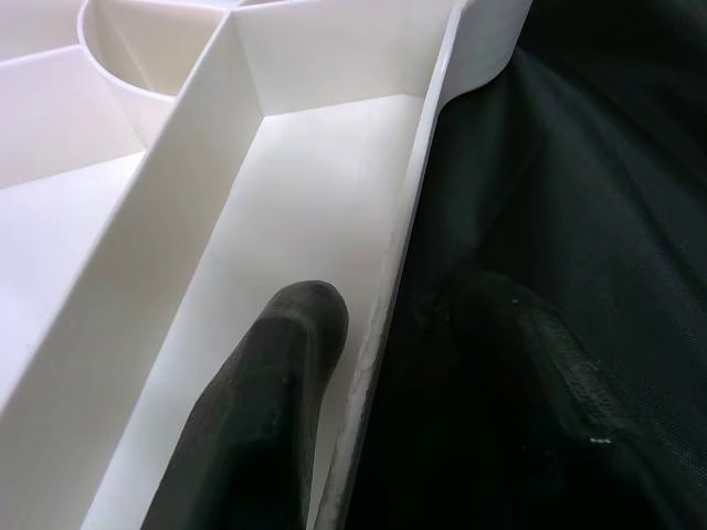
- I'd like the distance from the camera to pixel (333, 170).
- Approx. 15 centimeters.
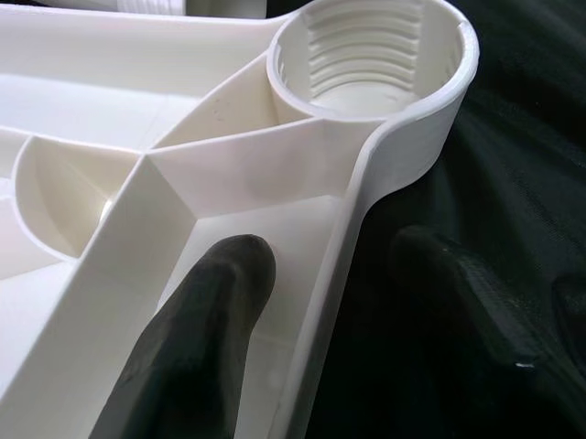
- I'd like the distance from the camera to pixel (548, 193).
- Approx. 11 centimeters.
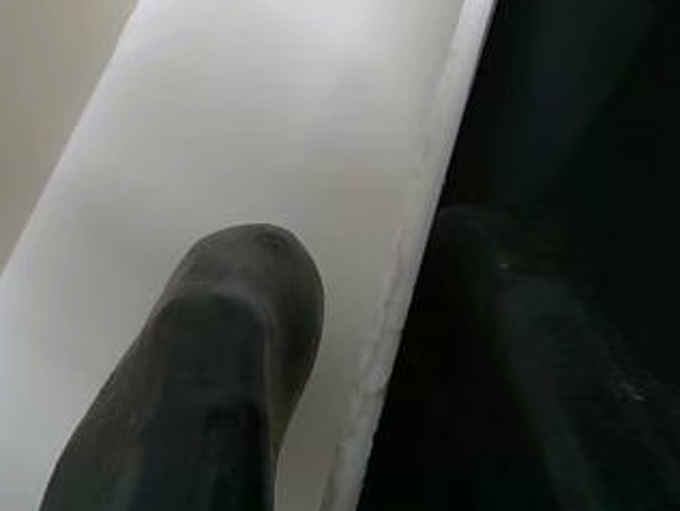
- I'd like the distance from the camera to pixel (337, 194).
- Approx. 13 centimeters.
